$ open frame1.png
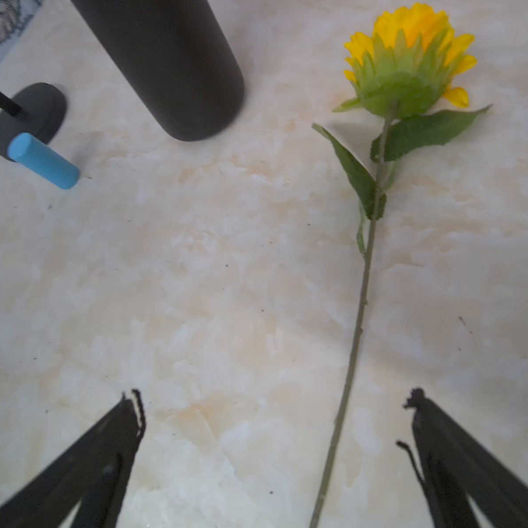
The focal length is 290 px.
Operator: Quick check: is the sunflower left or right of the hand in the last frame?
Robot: Right.
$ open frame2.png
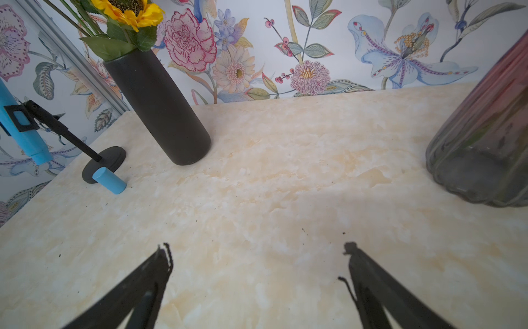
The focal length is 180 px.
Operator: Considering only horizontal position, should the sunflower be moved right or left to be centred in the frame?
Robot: Right.
